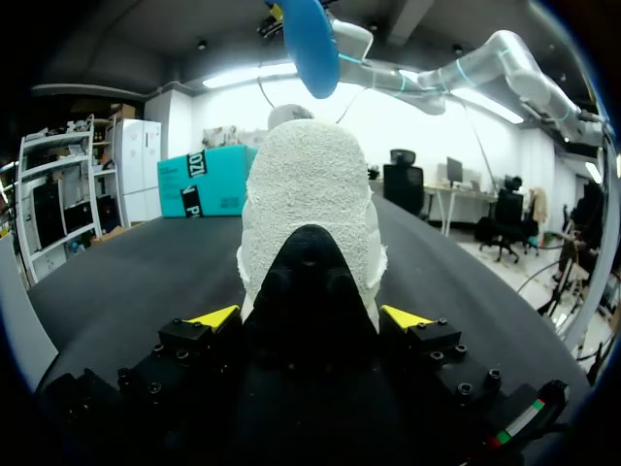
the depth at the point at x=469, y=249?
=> 2.15 metres.
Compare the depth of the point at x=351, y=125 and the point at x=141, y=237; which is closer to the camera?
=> The point at x=141, y=237.
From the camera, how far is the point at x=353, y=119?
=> 2.74 metres.
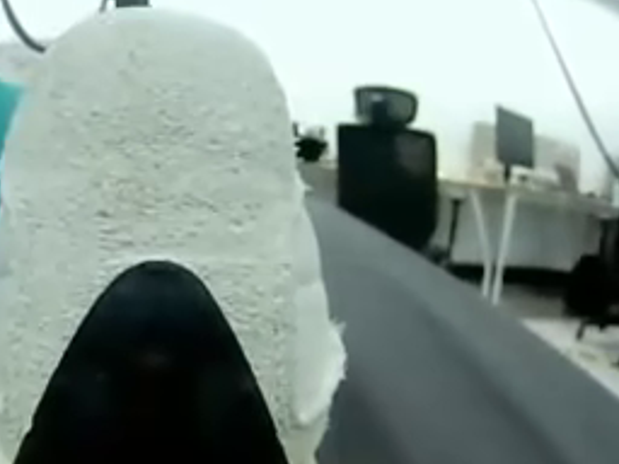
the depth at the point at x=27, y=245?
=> 0.07 metres.
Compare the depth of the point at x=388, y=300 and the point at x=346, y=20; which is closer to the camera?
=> The point at x=388, y=300.
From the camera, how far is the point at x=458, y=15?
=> 3.31 metres.
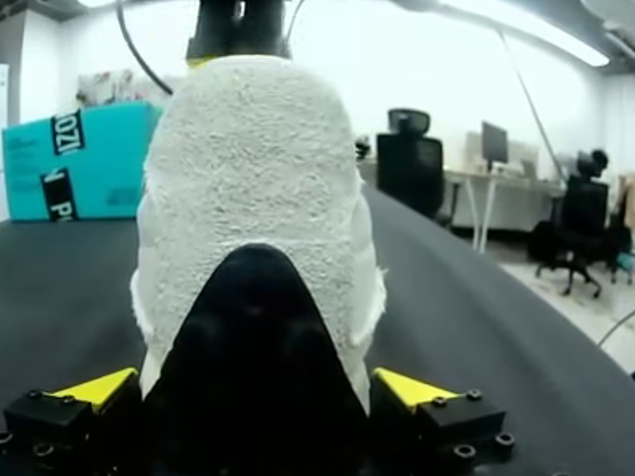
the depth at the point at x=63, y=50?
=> 2.56 metres.
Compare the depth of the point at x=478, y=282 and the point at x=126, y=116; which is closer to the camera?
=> The point at x=478, y=282.
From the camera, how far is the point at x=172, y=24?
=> 2.70 metres.
